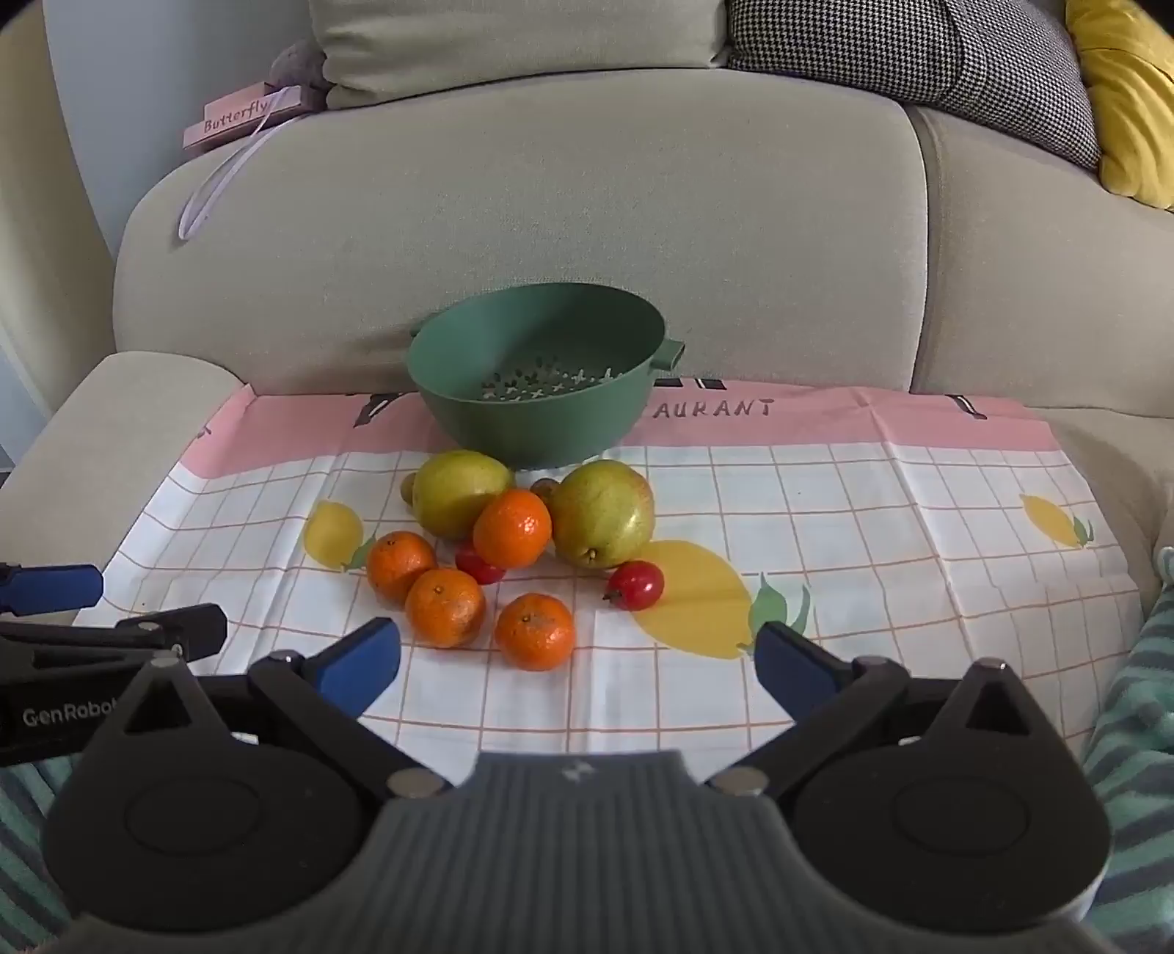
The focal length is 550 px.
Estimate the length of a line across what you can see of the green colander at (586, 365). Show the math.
Physical span ≈ 17.6 cm
Edge pixels: (425, 400), (682, 345)
Apparent span = √((682 − 425)² + (400 − 345)²) = 263 px
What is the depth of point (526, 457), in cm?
37.0
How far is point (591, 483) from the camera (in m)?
0.31
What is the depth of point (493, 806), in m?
0.05
